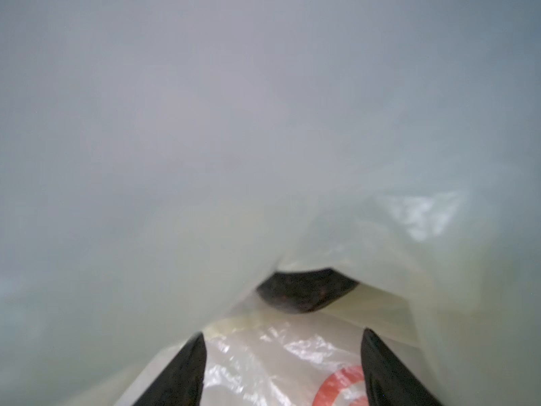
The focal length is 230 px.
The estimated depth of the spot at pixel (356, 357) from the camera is 13.5 cm.
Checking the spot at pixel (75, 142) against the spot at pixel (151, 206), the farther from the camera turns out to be the spot at pixel (75, 142).
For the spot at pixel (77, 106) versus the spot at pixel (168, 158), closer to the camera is the spot at pixel (168, 158).
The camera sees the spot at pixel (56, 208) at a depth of 20.8 cm.
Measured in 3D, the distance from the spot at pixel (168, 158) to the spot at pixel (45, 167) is 12.7 cm.
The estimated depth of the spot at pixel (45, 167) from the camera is 22.0 cm.
